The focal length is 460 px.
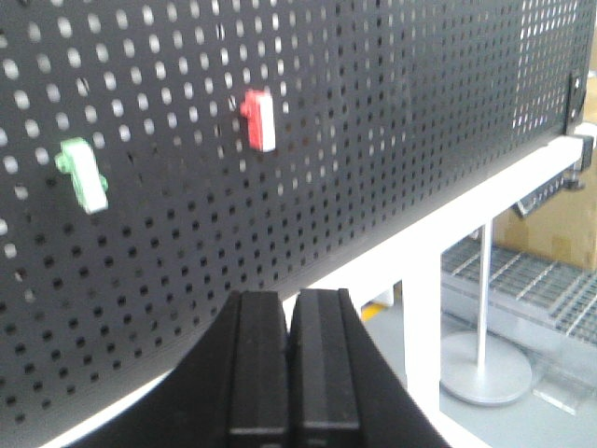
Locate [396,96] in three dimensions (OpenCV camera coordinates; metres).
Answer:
(0.104, -0.102, 0.440)

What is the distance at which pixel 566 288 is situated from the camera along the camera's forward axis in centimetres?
136.0

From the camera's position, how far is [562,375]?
1.314 meters

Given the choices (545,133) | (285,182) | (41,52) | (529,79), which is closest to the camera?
(41,52)

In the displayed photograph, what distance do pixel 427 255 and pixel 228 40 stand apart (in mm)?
311

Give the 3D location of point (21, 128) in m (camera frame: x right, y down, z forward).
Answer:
(-0.146, -0.041, 0.255)

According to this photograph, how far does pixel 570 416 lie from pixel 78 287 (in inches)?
53.00

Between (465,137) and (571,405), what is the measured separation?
3.516 ft

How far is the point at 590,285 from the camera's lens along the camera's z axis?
55.11 inches

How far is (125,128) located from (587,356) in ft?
4.556

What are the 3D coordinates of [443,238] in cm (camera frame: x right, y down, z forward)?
(17.4, 3.9, 51.5)

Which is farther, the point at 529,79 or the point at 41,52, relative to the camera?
the point at 529,79

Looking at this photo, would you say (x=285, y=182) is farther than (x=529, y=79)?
No

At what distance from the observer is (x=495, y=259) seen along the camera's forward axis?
1532 millimetres

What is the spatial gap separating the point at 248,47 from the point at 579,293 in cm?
141.5

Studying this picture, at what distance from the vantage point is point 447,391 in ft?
4.324

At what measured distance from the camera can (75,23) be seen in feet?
0.847

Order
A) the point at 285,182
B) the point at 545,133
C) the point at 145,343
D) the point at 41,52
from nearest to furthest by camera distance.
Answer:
the point at 41,52 < the point at 145,343 < the point at 285,182 < the point at 545,133

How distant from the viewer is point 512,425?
1.198 m

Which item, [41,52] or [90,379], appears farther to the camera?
[90,379]

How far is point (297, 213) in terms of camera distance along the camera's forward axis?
0.397 metres

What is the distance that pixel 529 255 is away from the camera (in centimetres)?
151.8

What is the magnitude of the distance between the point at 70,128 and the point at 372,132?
0.263m
